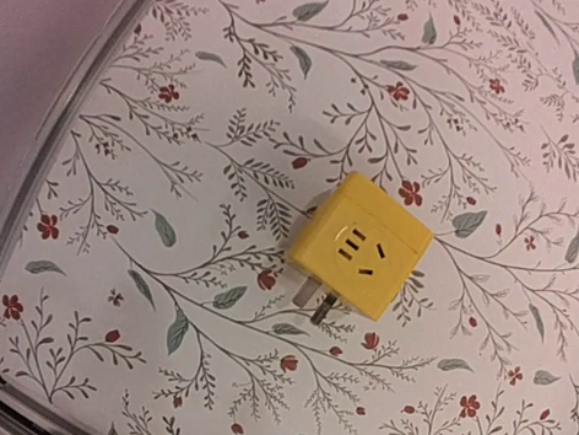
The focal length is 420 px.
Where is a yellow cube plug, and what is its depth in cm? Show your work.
Pixel: (360, 245)
Opposite edges: (317, 211), (407, 275)
Span in the image = √((407 − 317)² + (275 − 211)²) = 110 px
Actual span ≈ 5.9 cm
Depth = focal length × actual span ÷ span in the image = 420 × 5.9 ÷ 110 = 22.5 cm
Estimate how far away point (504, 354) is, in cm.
27.8
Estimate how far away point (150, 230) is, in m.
0.265
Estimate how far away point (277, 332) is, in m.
0.269
